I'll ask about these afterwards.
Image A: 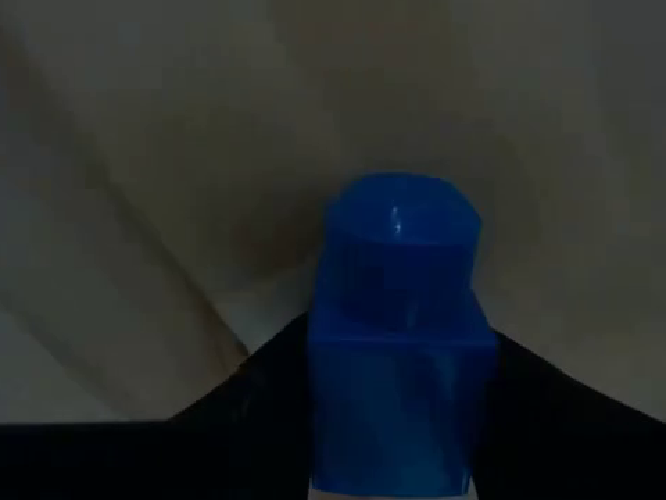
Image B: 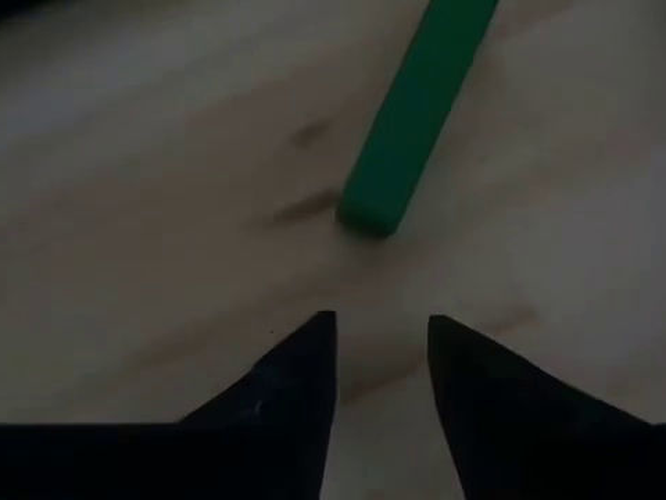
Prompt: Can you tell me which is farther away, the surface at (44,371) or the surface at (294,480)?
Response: surface at (44,371)

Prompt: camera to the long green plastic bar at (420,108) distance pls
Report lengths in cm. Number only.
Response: 11.5

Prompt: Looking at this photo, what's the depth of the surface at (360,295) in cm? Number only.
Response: 12.2

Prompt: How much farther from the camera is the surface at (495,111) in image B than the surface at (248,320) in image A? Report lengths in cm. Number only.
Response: 2.2

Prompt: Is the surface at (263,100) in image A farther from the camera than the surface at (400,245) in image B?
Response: No.

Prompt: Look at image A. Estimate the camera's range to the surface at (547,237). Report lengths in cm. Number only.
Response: 9.2

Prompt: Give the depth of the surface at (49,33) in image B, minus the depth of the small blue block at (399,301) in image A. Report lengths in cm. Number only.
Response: 5.2

